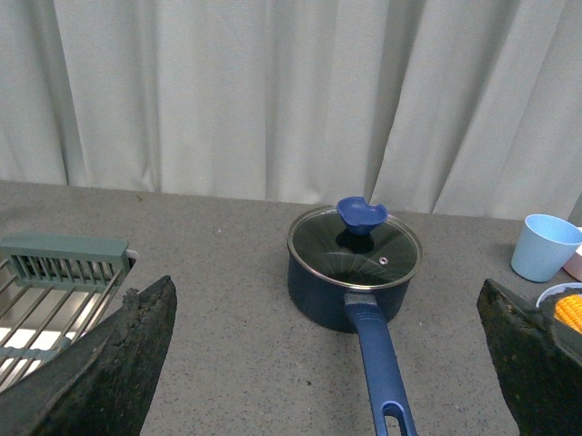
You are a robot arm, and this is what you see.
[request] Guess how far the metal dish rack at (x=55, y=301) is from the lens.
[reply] Roughly 56.2 centimetres.
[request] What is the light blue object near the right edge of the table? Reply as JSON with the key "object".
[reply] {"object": "cup"}
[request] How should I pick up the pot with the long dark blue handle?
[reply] Grip the long handle firmly and keep the pot level so the lid doesn't slide off.
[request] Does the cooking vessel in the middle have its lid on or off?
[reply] The lid is on.
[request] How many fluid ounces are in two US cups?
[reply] Two US cups hold 16 fluid ounces.
